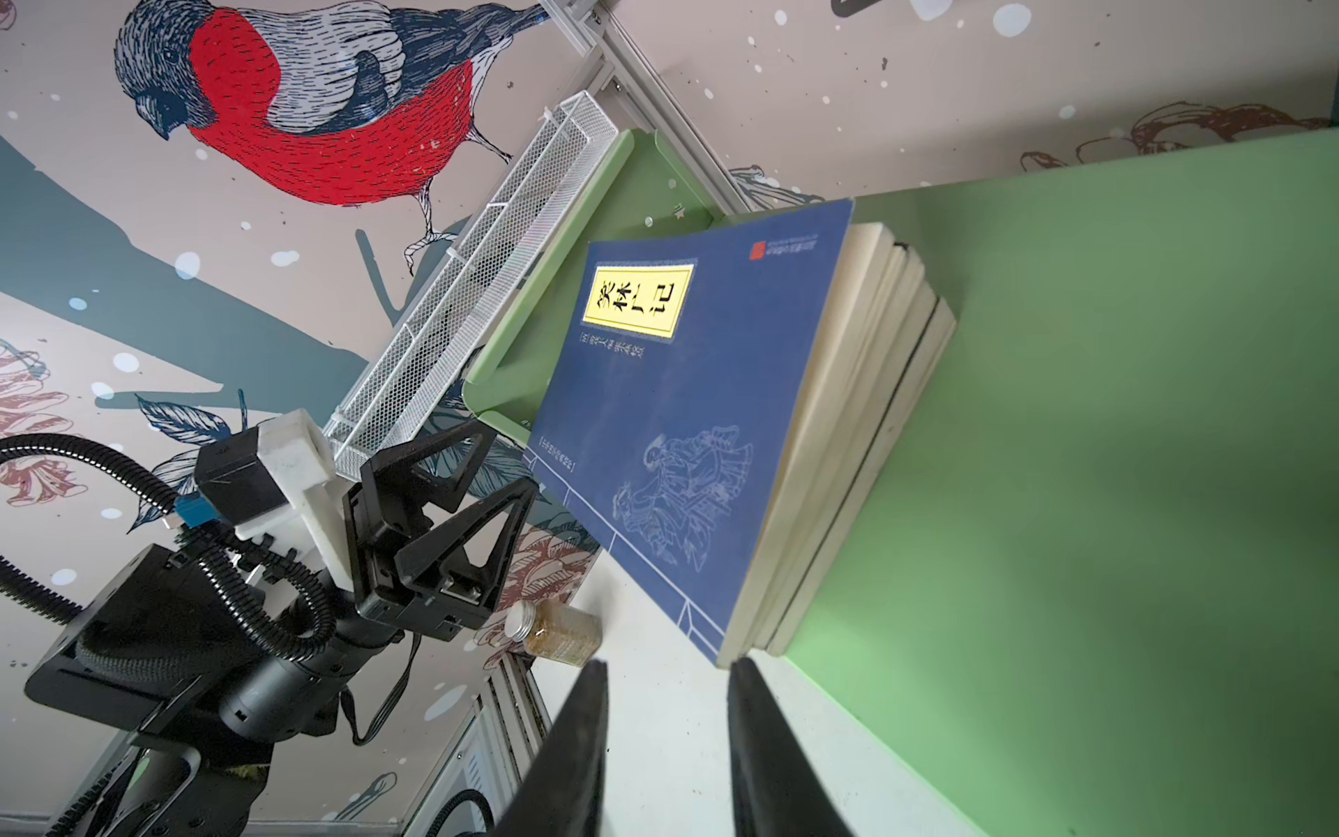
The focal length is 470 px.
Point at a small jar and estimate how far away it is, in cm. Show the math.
Pixel: (559, 629)
Edge pixels: (506, 615), (599, 646)
Size in pixels = sqrt((599 - 506)^2 + (646 - 615)^2) = 98 px
Real size ≈ 12.3 cm
Depth = focal length * real size / size in pixels = 470 * 12.3 / 98 = 59.0 cm
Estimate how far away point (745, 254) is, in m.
0.168
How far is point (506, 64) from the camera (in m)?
0.547
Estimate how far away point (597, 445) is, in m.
0.220
